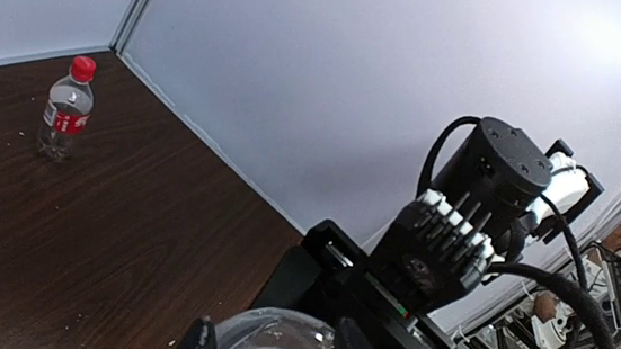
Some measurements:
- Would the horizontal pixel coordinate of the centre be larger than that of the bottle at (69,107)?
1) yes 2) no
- 1
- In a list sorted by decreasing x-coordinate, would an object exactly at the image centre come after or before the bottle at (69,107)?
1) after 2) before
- 2
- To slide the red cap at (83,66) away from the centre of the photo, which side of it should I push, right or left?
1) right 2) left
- 1
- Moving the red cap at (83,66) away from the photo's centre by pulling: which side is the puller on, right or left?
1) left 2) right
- 1
